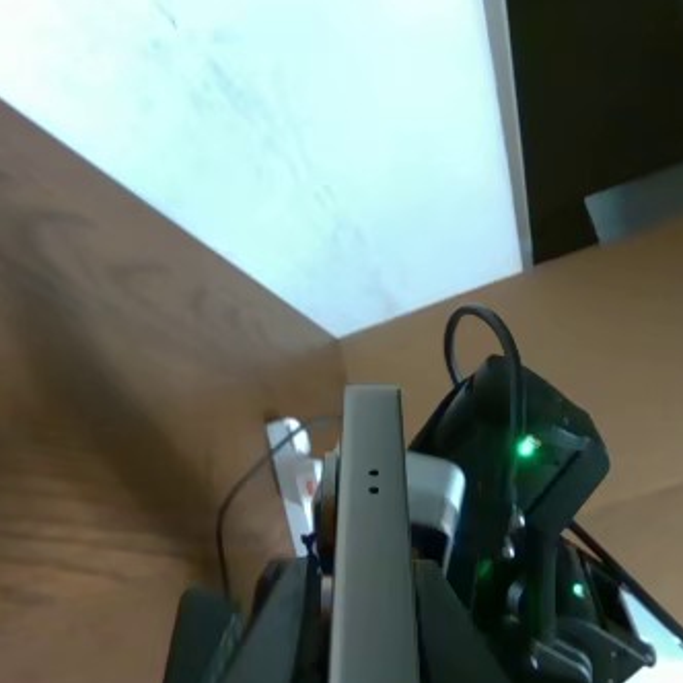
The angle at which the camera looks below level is 13 deg.
